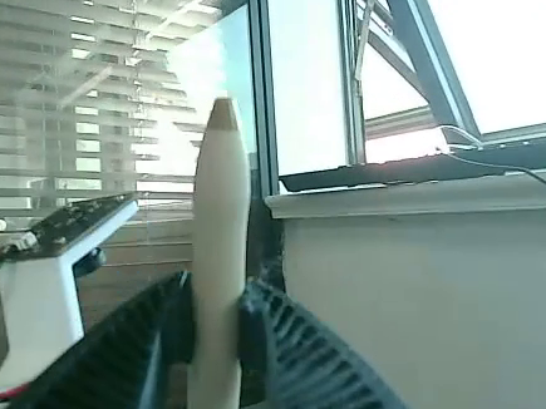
Compute the depth of the point at (98, 344) in camera coordinates. (Unit: metres) No need to be exact.
Answer:
0.10
is the point at (503, 399) nearer to camera compared to the point at (461, 60)
Return a boolean.
Answer:
True
Distance from camera: which is greater, the point at (526, 187) or the point at (344, 270)?
Answer:
point at (344, 270)
Tell me how far it is between the point at (230, 63) and the point at (98, 344). (Unit: metres) No need to be exact.
Answer:
0.77
Range to the point at (276, 37), in metres? No need to be exact.
Answer:
0.81
For this image, determine the depth of the point at (230, 63). (Unit: metres) No need to be exact.
Answer:
0.83
